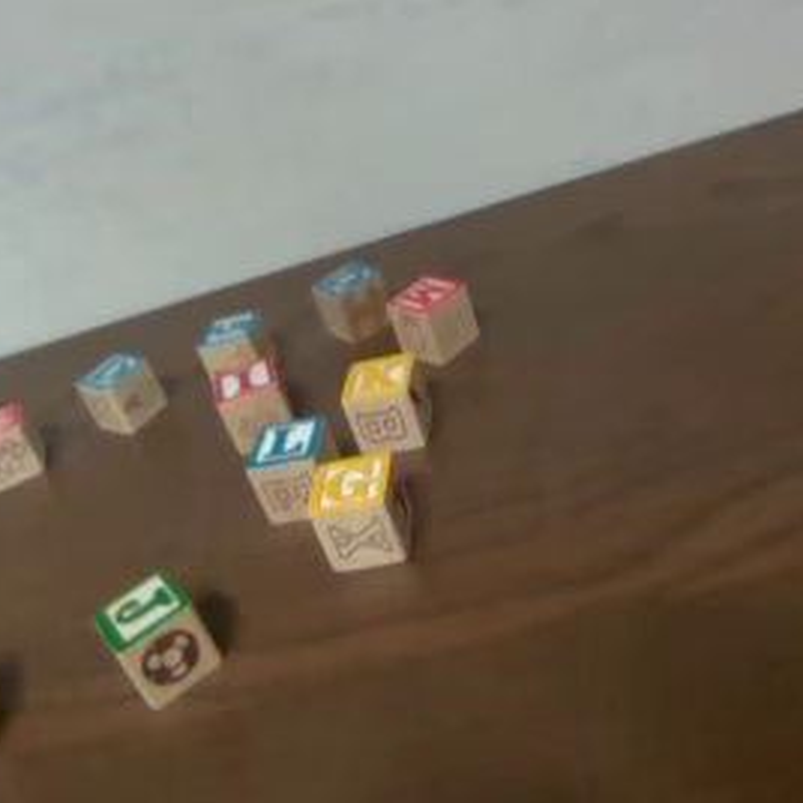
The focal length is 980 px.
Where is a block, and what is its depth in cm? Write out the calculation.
Pixel: (154, 630)
Edge pixels: (130, 594), (191, 686)
Apparent size = √((191 - 130)² + (686 - 594)²) = 110 px
Real size ≈ 3.9 cm
Depth = focal length · real size / apparent size = 980 · 3.9 / 110 = 34.7 cm
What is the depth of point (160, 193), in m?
0.600
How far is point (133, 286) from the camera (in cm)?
63.2
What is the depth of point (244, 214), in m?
0.609
